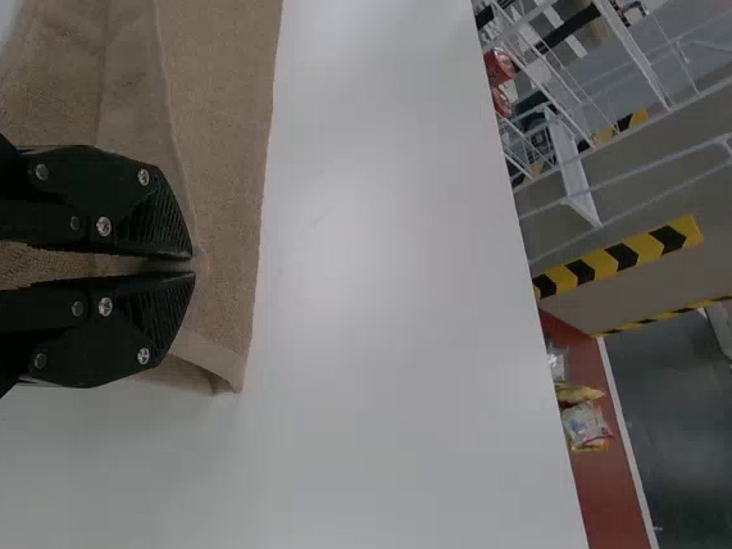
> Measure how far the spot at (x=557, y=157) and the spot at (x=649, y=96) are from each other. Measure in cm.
About 62.3 cm.
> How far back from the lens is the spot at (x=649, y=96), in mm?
Maybe 2320 mm.
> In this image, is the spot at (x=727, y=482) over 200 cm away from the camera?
Yes
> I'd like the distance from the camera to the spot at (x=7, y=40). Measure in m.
Approximately 0.273 m.
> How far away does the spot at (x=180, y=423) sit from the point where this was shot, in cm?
That's 26.3 cm.
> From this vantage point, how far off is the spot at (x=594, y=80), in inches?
98.5 in from the camera.
